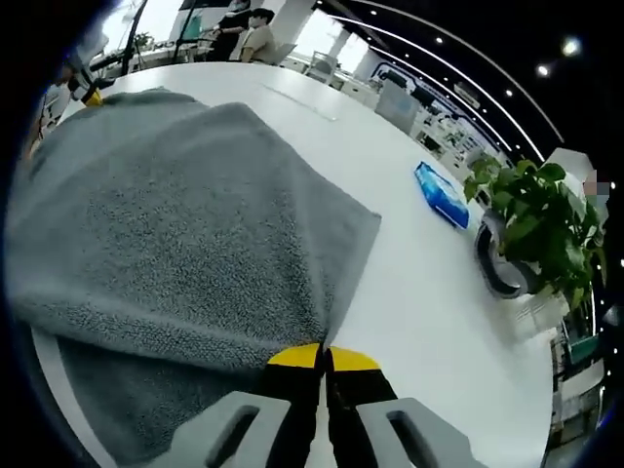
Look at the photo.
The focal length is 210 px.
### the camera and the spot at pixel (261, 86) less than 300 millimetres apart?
no

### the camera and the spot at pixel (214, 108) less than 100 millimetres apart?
no

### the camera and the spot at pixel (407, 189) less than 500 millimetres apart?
yes

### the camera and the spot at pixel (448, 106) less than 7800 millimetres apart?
yes

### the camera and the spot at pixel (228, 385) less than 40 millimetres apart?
no

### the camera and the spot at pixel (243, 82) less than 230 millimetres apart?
no

